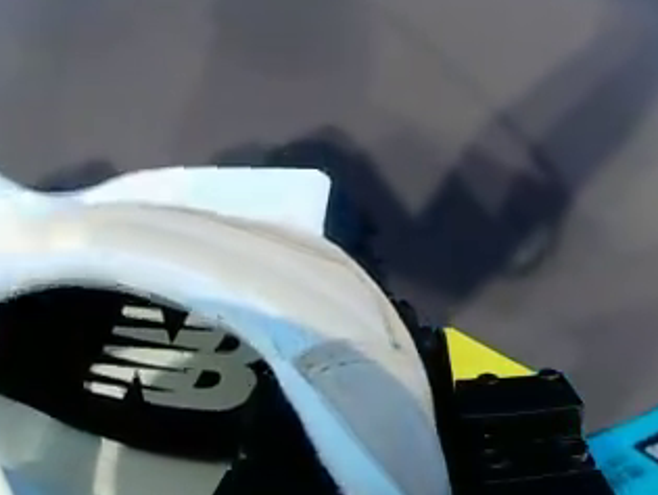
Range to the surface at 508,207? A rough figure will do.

34 cm.

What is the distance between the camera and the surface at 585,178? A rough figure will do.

34 cm.

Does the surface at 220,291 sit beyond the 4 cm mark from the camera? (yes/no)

Yes.

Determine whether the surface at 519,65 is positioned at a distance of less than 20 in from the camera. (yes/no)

Yes.

